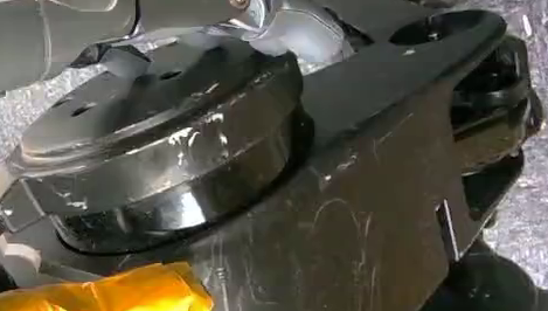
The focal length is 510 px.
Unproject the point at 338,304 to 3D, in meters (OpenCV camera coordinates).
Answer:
(0.023, 0.055, 0.188)

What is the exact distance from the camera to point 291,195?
17.0 cm

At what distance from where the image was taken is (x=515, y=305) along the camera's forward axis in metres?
0.319

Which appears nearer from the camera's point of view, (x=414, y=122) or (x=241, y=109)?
(x=241, y=109)

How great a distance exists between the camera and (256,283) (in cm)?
16.5

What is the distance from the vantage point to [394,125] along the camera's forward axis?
0.199m

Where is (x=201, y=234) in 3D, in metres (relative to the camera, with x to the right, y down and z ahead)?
(-0.023, 0.025, 0.157)

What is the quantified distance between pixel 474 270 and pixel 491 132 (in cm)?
14.9

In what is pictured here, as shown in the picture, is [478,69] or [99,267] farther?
[478,69]

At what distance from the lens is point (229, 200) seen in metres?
0.161

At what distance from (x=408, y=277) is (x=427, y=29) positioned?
0.144 m

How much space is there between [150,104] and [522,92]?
0.593 feet

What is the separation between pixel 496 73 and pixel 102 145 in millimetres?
190

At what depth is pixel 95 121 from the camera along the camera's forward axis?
0.530ft

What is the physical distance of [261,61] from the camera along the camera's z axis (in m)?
0.167

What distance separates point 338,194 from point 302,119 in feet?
0.101

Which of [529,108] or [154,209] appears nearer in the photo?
[154,209]

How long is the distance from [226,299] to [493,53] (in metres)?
0.174

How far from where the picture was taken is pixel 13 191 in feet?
0.524

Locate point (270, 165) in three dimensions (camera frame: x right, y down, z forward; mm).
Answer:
(-2, 3, 169)

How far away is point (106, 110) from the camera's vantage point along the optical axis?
0.165m
